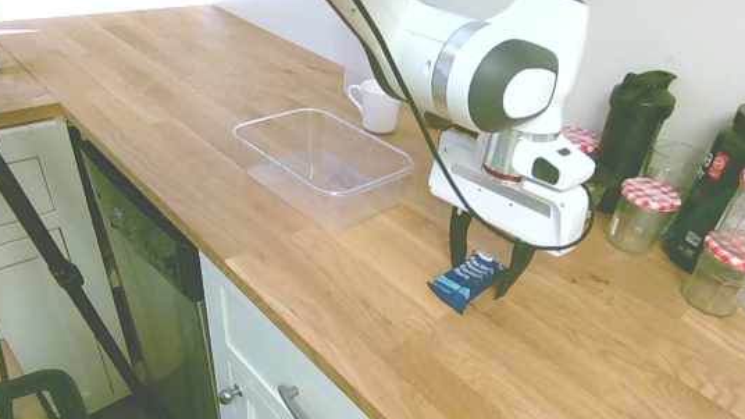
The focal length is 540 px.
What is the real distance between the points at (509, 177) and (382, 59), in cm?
18.7
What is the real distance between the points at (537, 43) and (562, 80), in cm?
6.5
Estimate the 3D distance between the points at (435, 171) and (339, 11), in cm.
24.9
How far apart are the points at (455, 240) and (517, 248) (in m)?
0.093
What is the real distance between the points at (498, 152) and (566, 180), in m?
0.078
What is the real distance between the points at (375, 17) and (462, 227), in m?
0.285
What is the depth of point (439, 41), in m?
0.494
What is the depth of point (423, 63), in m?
0.505
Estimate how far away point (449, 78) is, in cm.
48.3
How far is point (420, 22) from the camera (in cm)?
51.7
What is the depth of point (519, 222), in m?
0.617
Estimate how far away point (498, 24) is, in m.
0.481
